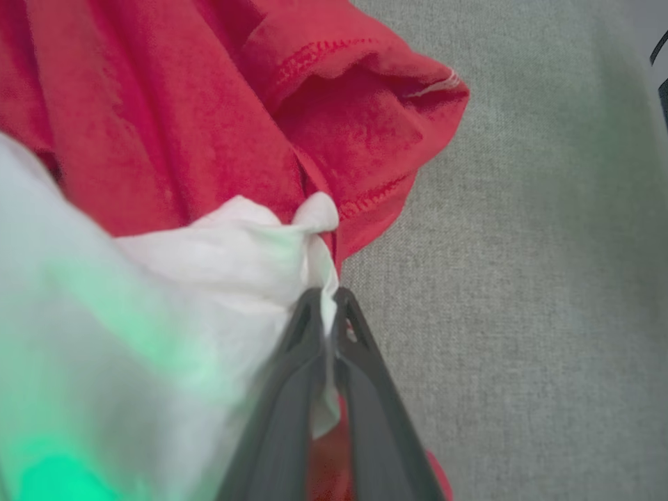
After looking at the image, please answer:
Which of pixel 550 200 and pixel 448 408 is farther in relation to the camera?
pixel 550 200

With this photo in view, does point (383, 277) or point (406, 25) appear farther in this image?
point (406, 25)

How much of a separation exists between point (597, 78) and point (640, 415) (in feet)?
0.547

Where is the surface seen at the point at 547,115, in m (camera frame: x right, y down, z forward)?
(0.105, -0.066, 0.165)

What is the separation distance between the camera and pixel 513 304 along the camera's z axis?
135 mm

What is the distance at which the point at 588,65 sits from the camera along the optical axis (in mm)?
178

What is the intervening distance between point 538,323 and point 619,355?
0.137 feet

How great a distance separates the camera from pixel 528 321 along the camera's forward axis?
135 millimetres

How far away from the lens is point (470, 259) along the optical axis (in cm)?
13.6

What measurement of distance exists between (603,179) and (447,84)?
3.88 inches

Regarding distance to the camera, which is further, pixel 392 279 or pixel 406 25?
pixel 406 25

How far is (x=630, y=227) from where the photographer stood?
0.524ft

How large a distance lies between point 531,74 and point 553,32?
38 millimetres

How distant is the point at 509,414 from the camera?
123 millimetres

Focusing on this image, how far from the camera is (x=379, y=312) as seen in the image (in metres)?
0.122

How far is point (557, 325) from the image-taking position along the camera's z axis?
0.137 m

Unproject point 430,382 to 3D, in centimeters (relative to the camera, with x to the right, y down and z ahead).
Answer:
(3.3, 4.6, 11.9)

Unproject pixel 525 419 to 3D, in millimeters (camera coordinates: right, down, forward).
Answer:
(70, 62, 124)

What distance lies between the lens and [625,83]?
0.180 metres

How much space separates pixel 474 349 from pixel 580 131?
0.414ft

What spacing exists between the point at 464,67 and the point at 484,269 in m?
0.100
